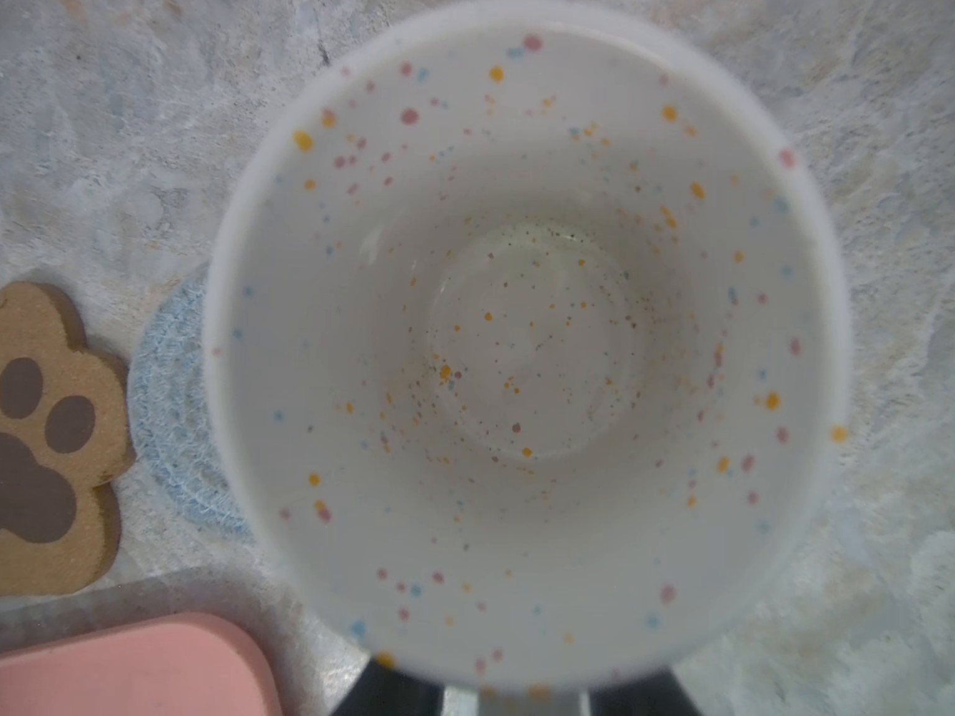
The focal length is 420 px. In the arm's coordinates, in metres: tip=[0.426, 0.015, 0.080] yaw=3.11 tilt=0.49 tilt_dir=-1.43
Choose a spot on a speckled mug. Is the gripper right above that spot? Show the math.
Speckled mug: at (529, 337)
Going straight down, the gripper lands at: (511, 581)
Error right in the image ≈ 0.001 m
Error up in the image ≈ 0.052 m
Image right, in the arm's axes = (cos(yaw), sin(yaw)) = (cos(3.11), sin(3.11)) = (-1.000, 0.032)
Image up, in the arm's axes = (-sin(yaw), cos(yaw)) = (-0.032, -1.000)
Move = error right × image right + error up × image up = 0.001 × (-1.000, 0.032) + 0.052 × (-0.032, -1.000) = (-0.003, -0.052) m
Target = tip + move = (0.426, 0.015) + (-0.003, -0.052) = (0.423, -0.037) m
Length of the move = √((-0.003)² + (-0.052)²) = 0.052 m
Lined up (within 0.02 m)? 0.052 ≥ 0.02, so no
